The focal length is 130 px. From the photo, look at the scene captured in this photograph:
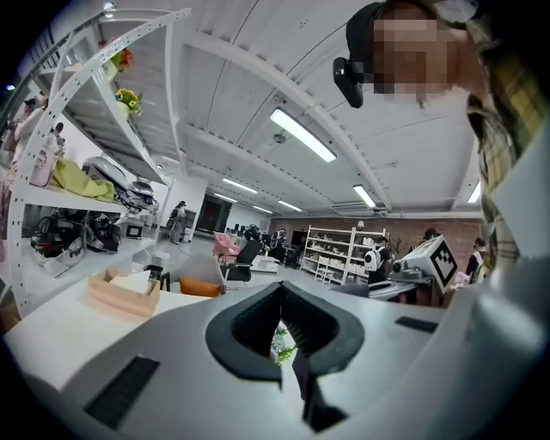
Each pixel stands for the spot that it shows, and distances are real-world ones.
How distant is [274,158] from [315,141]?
1529mm

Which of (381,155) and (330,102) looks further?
(381,155)

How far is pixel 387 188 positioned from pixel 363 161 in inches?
56.39

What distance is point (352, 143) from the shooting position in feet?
6.06

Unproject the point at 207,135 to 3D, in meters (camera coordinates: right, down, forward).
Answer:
(-1.569, -1.872, 2.390)

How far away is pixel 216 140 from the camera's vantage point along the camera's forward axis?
2508mm

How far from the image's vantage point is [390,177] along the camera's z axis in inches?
90.71

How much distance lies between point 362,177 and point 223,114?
10.685 ft

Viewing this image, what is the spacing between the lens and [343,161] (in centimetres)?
244.8

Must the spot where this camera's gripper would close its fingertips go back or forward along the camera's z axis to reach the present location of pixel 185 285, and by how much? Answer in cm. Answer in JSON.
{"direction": "forward", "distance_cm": 76.7}

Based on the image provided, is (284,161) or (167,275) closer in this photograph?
(167,275)

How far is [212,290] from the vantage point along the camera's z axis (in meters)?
0.93

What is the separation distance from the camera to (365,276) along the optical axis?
129.81 inches

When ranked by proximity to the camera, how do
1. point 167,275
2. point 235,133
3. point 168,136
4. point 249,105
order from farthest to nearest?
point 235,133
point 249,105
point 168,136
point 167,275

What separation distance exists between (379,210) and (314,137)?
11.437ft

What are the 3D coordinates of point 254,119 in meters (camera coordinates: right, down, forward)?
(-0.403, -1.746, 1.913)

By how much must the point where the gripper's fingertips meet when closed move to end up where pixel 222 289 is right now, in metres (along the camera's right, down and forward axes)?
(-0.471, 0.530, 0.843)

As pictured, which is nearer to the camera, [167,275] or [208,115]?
[167,275]

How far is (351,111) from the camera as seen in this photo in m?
1.33

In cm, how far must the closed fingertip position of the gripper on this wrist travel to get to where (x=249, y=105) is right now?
244.4

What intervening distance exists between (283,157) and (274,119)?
1.47 m

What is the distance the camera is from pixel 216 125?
2.15m

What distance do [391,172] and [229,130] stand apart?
3.49 meters

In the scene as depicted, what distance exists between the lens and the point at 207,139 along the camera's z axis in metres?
2.41

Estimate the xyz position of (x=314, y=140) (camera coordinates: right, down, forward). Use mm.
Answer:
(519, -1132, 1663)

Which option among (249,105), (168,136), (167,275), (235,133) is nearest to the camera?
(167,275)

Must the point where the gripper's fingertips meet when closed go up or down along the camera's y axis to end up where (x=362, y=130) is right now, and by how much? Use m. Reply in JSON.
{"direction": "up", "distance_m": 1.419}
